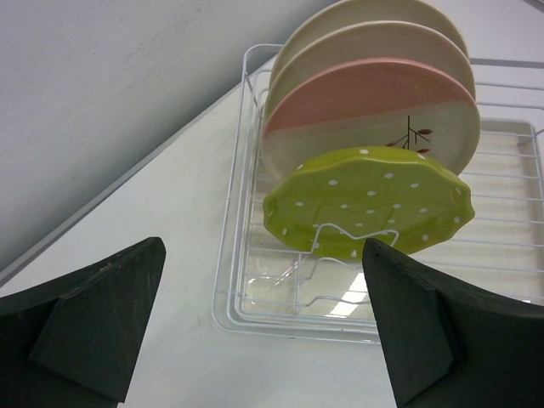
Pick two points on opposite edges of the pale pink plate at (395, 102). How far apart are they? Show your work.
Physical span ≈ 17.9 cm
Opposite edges: (269, 120), (478, 114)
Apparent span = √((478 - 269)² + (120 - 114)²) = 209 px
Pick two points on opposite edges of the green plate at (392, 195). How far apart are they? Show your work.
Physical span ≈ 17.6 cm
Opposite edges: (265, 212), (469, 191)
Apparent span = √((469 - 265)² + (212 - 191)²) = 205 px
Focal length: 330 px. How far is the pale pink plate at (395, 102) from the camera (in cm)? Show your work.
Distance from the camera = focal length · physical span / apparent span = 330 · 17.9 / 209 = 28.3 cm
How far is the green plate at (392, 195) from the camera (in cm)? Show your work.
Distance from the camera = focal length · physical span / apparent span = 330 · 17.6 / 205 = 28.3 cm
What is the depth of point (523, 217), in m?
0.43
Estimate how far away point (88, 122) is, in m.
0.41
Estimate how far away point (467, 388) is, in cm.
7.2
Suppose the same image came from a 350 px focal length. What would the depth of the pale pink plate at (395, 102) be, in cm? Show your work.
Distance from the camera = focal length · physical span / apparent span = 350 · 17.9 / 209 = 30.0 cm
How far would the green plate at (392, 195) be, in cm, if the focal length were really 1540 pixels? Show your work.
Distance from the camera = focal length · physical span / apparent span = 1540 · 17.6 / 205 = 132.2 cm
